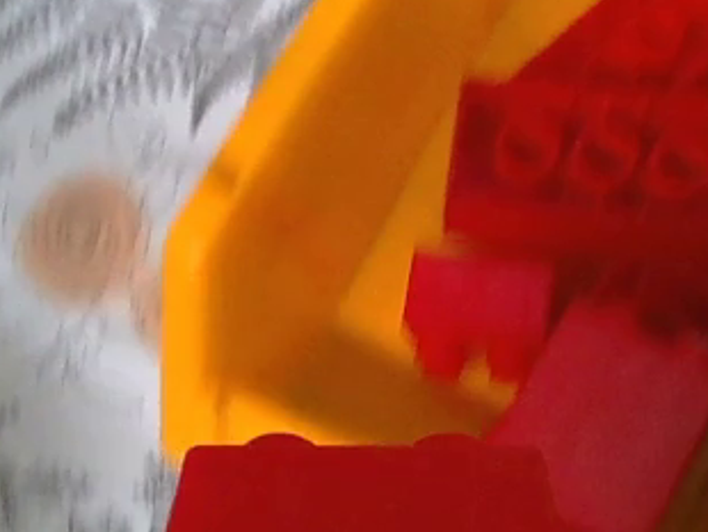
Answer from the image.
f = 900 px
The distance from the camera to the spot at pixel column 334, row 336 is 23 cm.
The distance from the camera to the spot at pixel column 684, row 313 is 18 cm.
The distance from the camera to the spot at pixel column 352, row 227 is 22 cm.
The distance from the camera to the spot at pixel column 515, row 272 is 20 cm.
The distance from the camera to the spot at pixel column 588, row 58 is 22 cm.
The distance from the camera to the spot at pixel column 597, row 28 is 22 cm.
